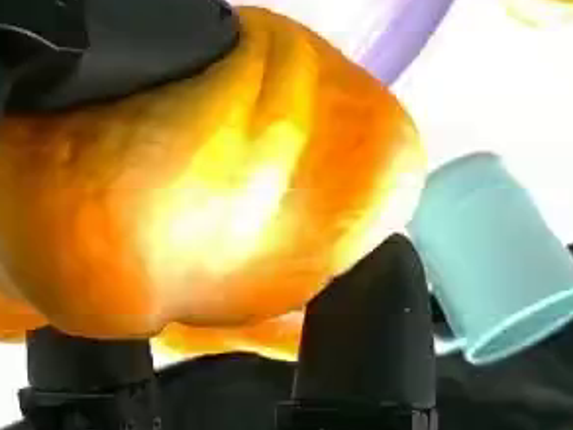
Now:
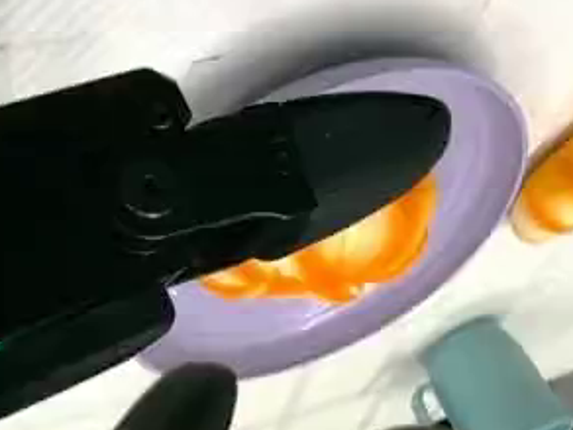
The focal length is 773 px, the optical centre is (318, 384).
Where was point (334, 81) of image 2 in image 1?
out of view
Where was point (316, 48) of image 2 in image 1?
out of view
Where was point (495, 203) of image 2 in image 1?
out of view
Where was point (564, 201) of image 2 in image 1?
out of view
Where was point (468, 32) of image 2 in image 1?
out of view
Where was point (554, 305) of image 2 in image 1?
out of view
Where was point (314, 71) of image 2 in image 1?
out of view
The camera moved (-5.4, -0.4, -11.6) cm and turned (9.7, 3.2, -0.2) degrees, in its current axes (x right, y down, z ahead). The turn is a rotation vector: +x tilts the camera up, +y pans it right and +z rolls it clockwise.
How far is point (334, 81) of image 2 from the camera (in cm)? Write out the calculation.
In image 1: out of view, so can't triangulate
Estimated depth ≈ 26.3 cm
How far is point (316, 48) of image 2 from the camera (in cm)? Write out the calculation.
In image 1: out of view, so can't triangulate
Estimated depth ≈ 27.0 cm
